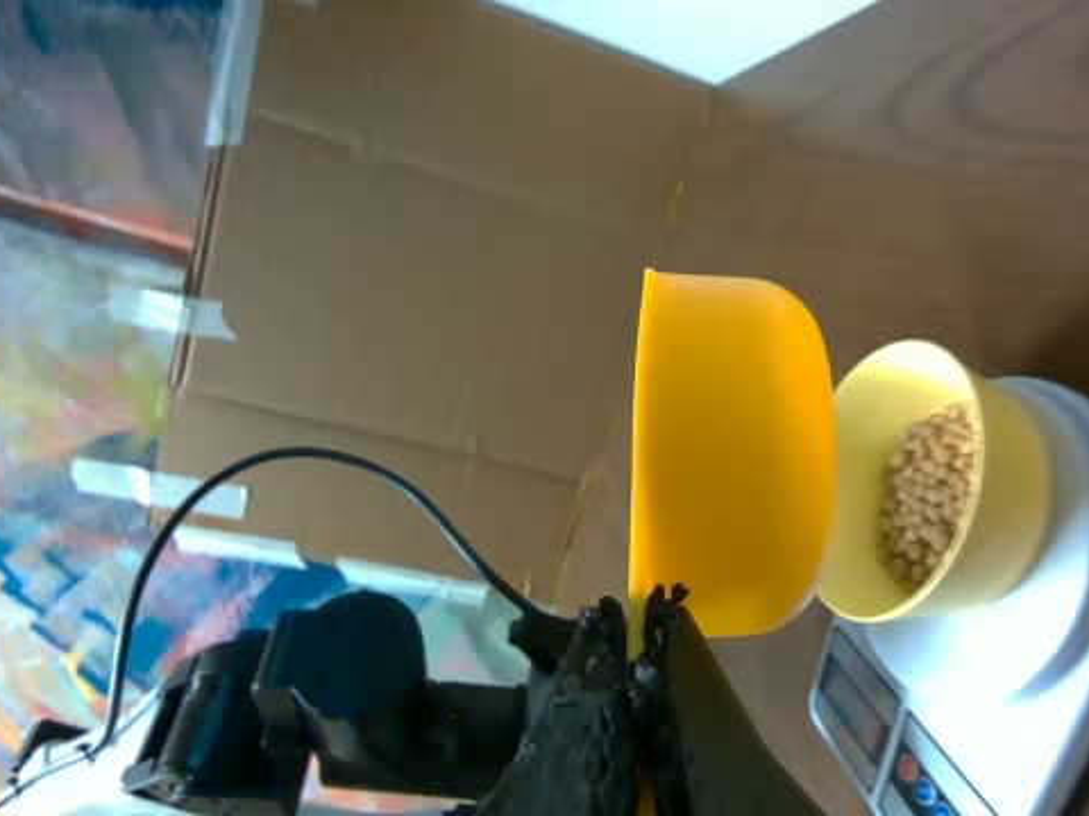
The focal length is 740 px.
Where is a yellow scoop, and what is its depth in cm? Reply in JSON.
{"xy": [736, 384], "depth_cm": 11.9}
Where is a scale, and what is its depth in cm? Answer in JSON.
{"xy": [963, 701], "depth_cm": 30.1}
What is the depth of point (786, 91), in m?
0.757
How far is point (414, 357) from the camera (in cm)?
104.5
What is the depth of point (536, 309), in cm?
105.9
